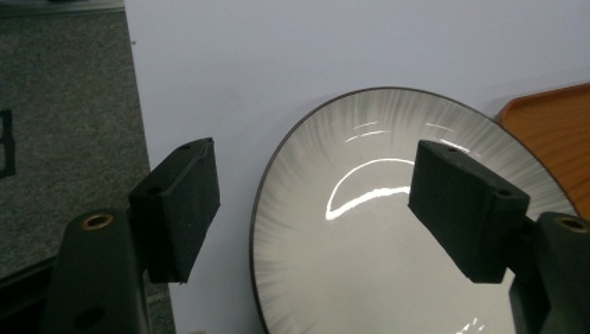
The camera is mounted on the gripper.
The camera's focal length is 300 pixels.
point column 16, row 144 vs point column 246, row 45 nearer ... point column 246, row 45
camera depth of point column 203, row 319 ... 5.7 inches
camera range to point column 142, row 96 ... 7.2 inches
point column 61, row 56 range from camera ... 36.3 inches
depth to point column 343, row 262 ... 6.3 inches
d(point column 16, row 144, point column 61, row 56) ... 12.0 inches
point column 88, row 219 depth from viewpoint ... 2.8 inches
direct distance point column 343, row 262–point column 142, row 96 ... 6.0 inches
